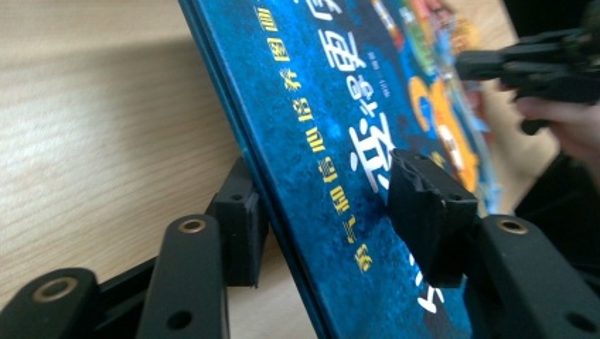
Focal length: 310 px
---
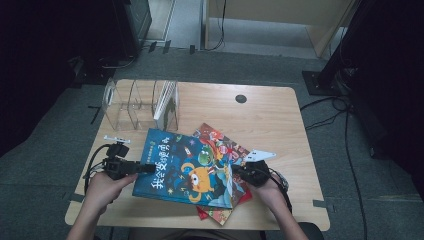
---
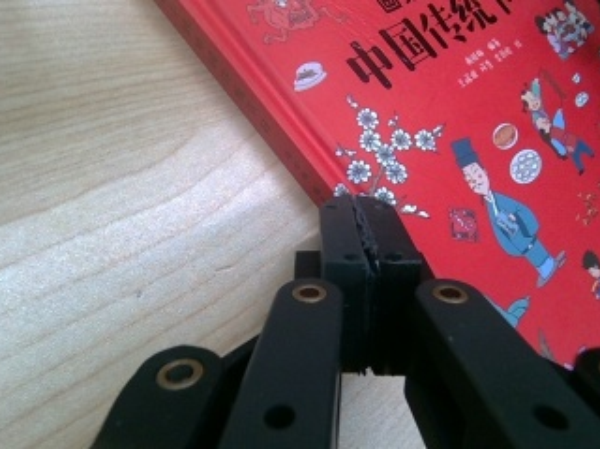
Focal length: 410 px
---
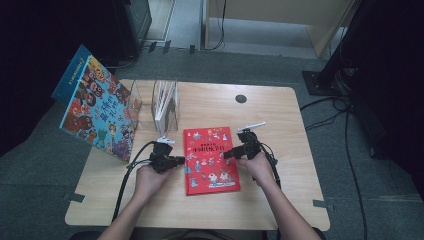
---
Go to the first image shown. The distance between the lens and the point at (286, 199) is 8.3 centimetres.
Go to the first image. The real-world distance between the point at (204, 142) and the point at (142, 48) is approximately 6.0 centimetres.
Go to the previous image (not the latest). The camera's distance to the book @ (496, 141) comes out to 12.6 centimetres.
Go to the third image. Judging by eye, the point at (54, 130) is 9.9 centimetres from the camera.
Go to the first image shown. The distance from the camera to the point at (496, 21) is 46.7 centimetres.
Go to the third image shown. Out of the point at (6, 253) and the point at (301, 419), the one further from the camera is the point at (6, 253).
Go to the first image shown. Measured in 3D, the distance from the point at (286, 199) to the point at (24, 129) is 12.9 centimetres.
